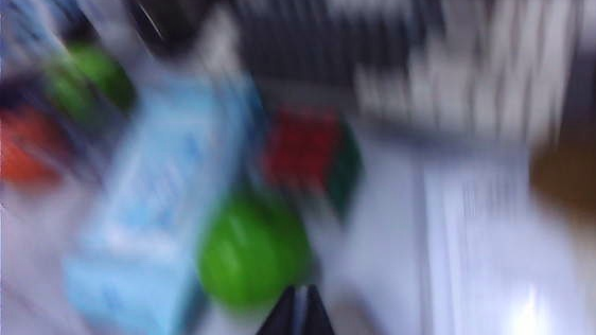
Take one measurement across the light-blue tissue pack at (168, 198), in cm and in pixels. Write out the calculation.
Real size ≈ 22.9 cm
Edge pixels: (112, 323), (221, 83)
Apparent size = √((221 − 112)² + (323 − 83)²) = 264 px
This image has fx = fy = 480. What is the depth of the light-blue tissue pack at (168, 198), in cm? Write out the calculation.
Depth = focal length × real size / apparent size = 480 × 22.9 / 264 = 41.6 cm
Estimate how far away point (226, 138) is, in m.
0.433
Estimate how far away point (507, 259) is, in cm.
33.2
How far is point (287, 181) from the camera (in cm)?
36.7
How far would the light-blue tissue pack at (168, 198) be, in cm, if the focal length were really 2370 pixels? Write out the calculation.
Depth = focal length × real size / apparent size = 2370 × 22.9 / 264 = 205.6 cm
